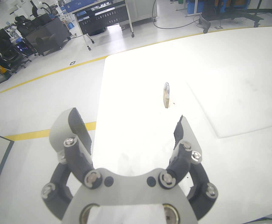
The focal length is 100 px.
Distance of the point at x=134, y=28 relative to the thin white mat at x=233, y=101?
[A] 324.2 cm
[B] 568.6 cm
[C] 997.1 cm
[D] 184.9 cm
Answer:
A
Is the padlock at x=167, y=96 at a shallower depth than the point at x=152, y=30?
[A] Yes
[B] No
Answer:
A
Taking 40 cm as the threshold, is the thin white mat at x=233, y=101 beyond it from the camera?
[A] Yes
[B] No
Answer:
B
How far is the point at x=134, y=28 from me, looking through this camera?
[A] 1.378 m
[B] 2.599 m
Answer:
B
